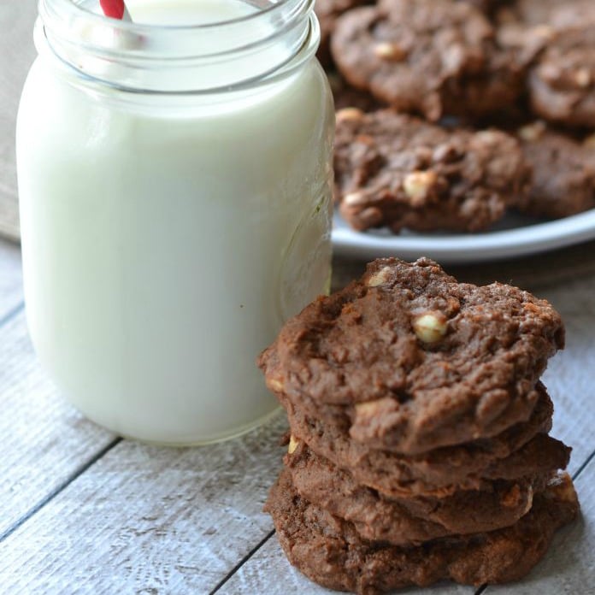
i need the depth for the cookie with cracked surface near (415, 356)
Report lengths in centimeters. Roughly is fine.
Roughly 34 centimeters
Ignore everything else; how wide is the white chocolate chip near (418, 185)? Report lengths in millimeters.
Roughly 11 millimeters
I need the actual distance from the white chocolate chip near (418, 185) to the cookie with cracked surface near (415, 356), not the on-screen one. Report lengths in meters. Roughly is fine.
Roughly 0.12 meters
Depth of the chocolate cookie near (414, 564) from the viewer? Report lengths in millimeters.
Roughly 356 millimeters
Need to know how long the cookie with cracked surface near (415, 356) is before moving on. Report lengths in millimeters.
Roughly 68 millimeters
